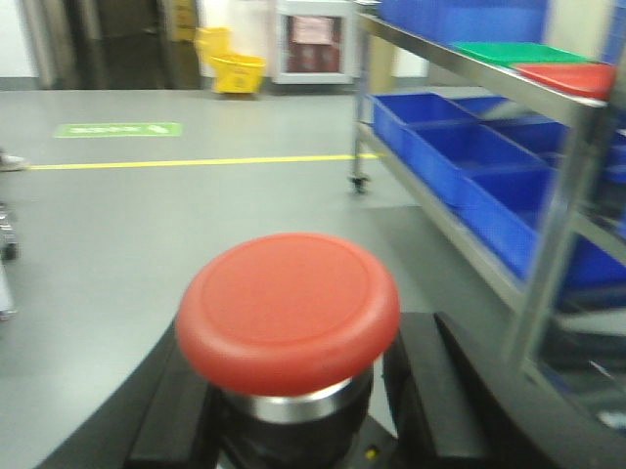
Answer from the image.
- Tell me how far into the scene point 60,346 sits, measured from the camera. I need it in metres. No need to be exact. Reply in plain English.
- It's about 1.6m away.
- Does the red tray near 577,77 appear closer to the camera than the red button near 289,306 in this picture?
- no
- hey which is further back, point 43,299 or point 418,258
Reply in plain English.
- The farther one is point 418,258.
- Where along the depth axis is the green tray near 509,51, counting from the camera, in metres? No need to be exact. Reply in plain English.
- 1.5m or so.
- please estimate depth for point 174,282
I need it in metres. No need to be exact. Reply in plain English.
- It's roughly 1.9m from the lens.
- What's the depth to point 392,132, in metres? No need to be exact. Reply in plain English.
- About 2.1m from the camera.
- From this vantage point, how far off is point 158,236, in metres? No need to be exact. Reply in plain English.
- Around 2.1m.
